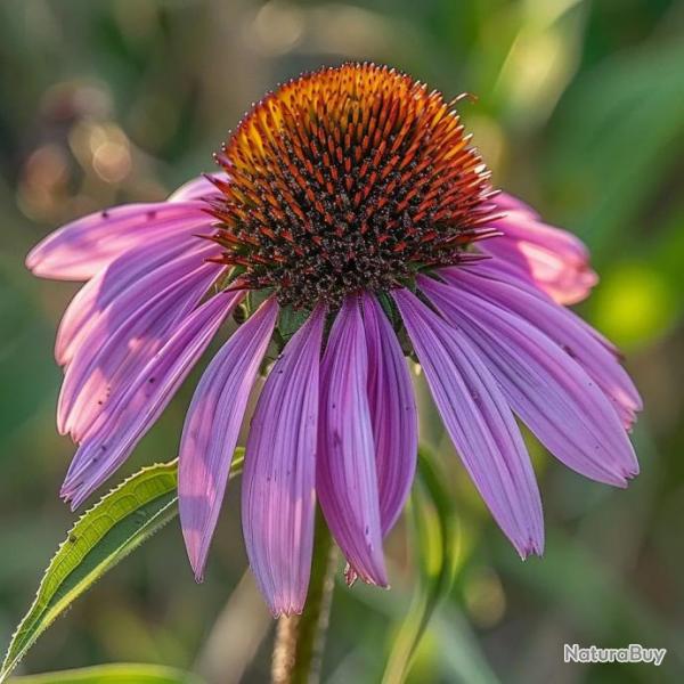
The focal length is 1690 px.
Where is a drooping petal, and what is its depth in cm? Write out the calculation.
Location: (285, 472)
Opposite edges: (274, 613), (319, 306)
Apparent size = sqrt((319 - 274)**2 + (613 - 306)**2) = 310 px
Real size ~ 3.7 cm
Distance from the camera = focal length * real size / apparent size = 1690 * 3.7 / 310 = 20.2 cm
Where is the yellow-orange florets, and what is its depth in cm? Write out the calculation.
Location: (348, 185)
Opposite edges: (218, 219), (475, 153)
Apparent size = sqrt((475 - 218)**2 + (219 - 153)**2) = 265 px
Real size ~ 3.6 cm
Distance from the camera = focal length * real size / apparent size = 1690 * 3.6 / 265 = 23.0 cm
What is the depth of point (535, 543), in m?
0.199
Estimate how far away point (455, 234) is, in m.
0.229
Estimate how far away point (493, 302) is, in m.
0.225
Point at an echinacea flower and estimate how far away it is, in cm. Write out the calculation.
Location: (338, 328)
Opposite edges: (64, 319), (611, 347)
Apparent size = sqrt((611 - 64)**2 + (347 - 319)**2) = 548 px
Real size ~ 7.2 cm
Distance from the camera = focal length * real size / apparent size = 1690 * 7.2 / 548 = 22.2 cm
